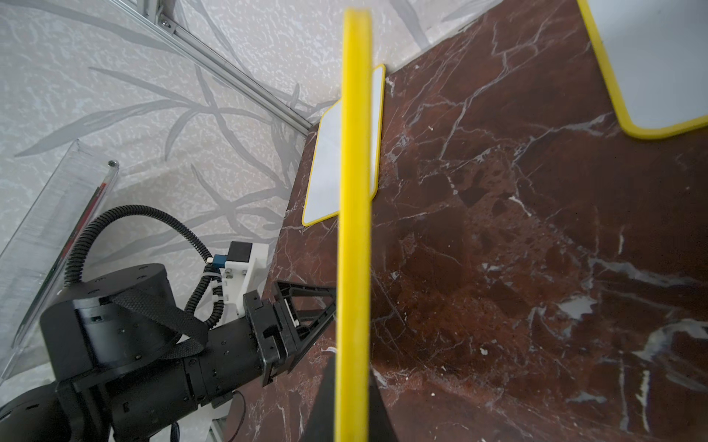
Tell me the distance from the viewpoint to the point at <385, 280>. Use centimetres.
32.9
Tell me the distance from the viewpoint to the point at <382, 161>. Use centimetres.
41.4
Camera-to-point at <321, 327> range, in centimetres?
24.7
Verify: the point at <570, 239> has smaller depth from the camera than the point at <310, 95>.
yes
